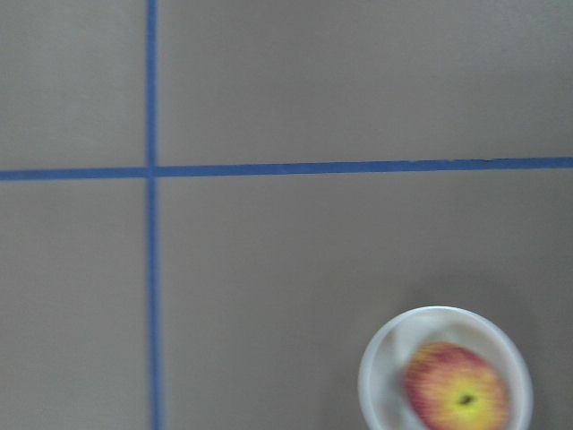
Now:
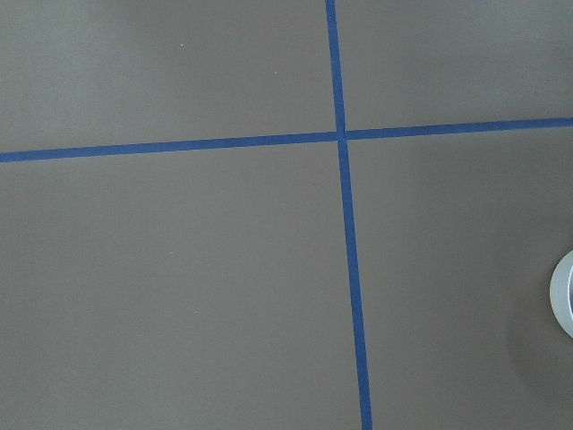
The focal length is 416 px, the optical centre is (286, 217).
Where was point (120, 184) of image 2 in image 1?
out of view
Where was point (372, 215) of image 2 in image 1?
[172, 264]
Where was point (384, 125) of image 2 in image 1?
[198, 162]
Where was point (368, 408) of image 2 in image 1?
out of view
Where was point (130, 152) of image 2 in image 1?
out of view
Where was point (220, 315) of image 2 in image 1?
out of view
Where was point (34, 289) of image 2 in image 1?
out of view
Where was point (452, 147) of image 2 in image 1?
[271, 190]
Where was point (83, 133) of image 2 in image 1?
out of view
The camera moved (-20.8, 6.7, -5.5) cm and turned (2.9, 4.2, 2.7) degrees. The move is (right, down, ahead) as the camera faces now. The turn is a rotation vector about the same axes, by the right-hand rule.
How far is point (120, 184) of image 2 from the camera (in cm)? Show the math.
Same point in image 1: out of view, so can't triangulate
Depth by eye ≈ 41.5 cm
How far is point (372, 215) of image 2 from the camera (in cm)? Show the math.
Same point in image 1: (172, 264)
Lens distortion: small
Without the rotation = (172, 264) rotated by (-2.9, -4.2, -2.7) degrees = (140, 293)
Disparity in x = 140 - 372 = -232 px
Pixels from centre = 140 - 286 = -146 px
Depth = (focal length × move right - pixels from centre × move ahead) / disparity = (416 × (-20.8) - (-146) × (-5.5)) / (-232) = (-8652.8 - 803) / (-232) = -9455.8 / (-232) = 40.8 cm
